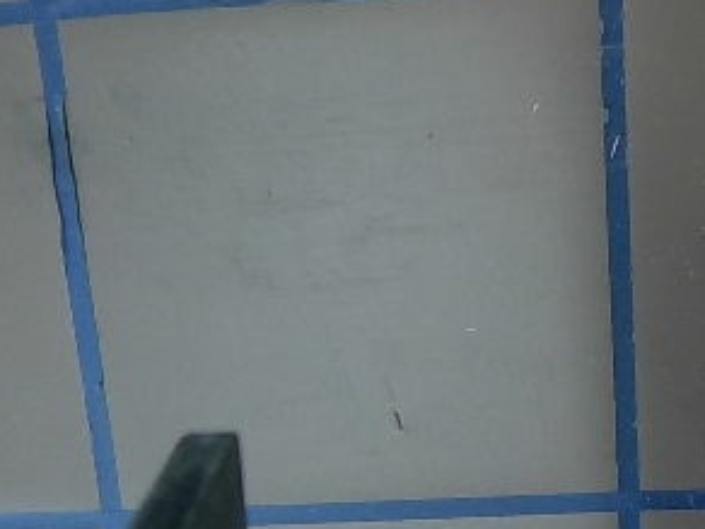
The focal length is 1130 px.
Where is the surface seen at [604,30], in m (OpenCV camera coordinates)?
(0.104, -0.097, 0.455)

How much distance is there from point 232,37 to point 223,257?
9.7 cm

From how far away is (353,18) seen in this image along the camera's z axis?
471 millimetres

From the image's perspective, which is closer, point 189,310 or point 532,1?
point 532,1

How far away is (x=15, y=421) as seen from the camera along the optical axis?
55.0cm

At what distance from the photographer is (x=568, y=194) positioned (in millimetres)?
477

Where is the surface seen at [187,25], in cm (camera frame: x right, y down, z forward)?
(-7.0, -10.1, 48.4)

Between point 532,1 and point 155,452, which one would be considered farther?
point 155,452

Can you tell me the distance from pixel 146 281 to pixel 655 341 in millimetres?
227

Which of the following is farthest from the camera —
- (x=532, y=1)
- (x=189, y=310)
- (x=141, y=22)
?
(x=189, y=310)

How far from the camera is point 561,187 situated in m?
0.476

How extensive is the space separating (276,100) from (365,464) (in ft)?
0.560

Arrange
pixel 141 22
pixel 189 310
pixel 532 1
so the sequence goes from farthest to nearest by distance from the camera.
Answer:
pixel 189 310 → pixel 141 22 → pixel 532 1

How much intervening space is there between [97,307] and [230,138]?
0.100m

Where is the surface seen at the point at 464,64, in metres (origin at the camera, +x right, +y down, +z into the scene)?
(0.047, -0.084, 0.468)

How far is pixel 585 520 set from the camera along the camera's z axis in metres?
0.517

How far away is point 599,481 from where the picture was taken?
51.1 centimetres

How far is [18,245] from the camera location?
525mm

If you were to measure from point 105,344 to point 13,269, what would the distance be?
5.2 centimetres

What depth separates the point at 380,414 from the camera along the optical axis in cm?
52.0

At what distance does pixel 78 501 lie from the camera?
55.6 cm

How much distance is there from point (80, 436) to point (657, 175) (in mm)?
288
